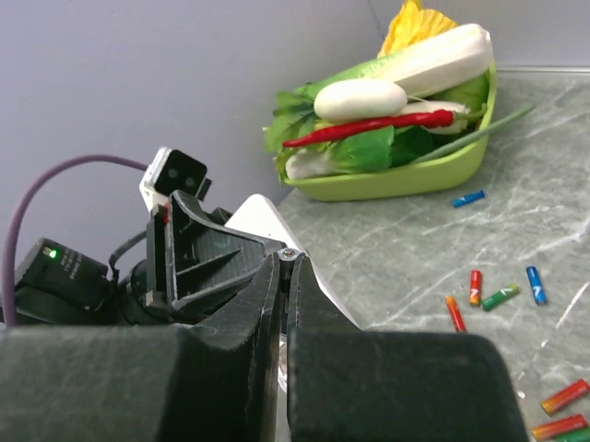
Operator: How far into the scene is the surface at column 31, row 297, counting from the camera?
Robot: About 25.4 centimetres.
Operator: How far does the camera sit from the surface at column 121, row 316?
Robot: About 28.9 centimetres.
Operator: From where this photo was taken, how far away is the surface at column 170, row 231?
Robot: About 27.1 centimetres.
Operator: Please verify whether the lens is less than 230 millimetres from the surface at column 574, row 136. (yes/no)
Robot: No.
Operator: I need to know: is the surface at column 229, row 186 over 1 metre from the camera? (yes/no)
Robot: No.
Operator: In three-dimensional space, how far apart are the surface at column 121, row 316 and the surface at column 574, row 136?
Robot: About 58.4 centimetres.
